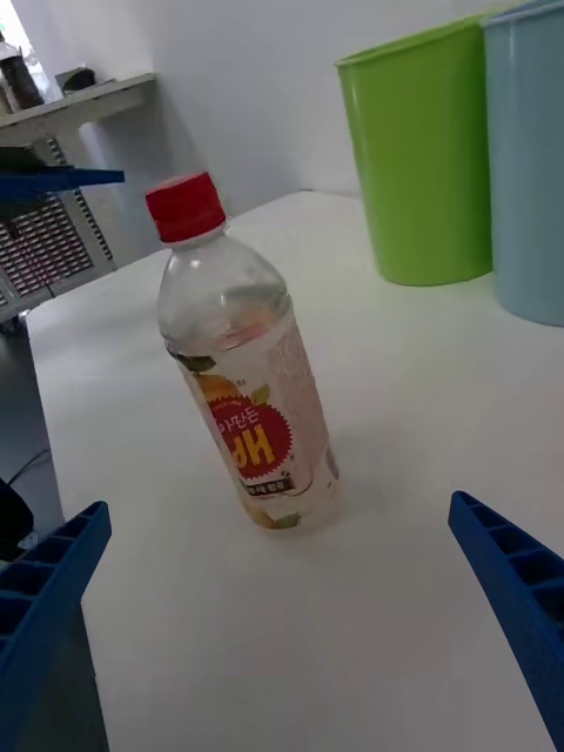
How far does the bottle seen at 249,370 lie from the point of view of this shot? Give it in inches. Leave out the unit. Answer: 8.5
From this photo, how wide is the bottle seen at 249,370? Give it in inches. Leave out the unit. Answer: 2.4
